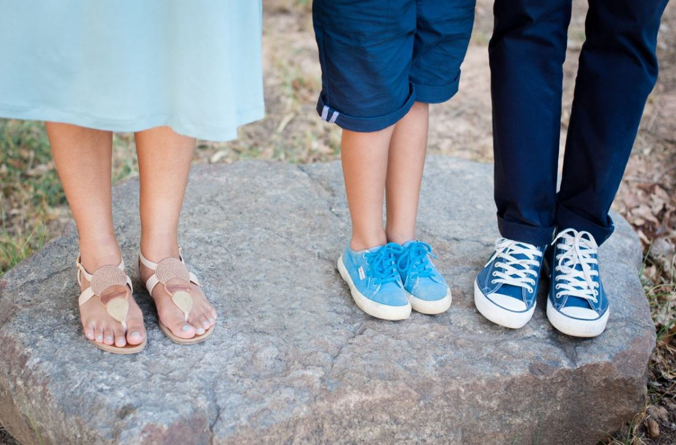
Could you estimate how far the tan leather sandal located at [110, 299] is from the camera? Round it.
Answer:
154 cm
Planning a pinch grasp on the blue canvas sneaker located at [575, 286]: how wide is it? Round it.
Answer:
9 cm
I'm about to grab the tan leather sandal located at [110, 299]. How wide is it? Round it.
Answer:
9 cm
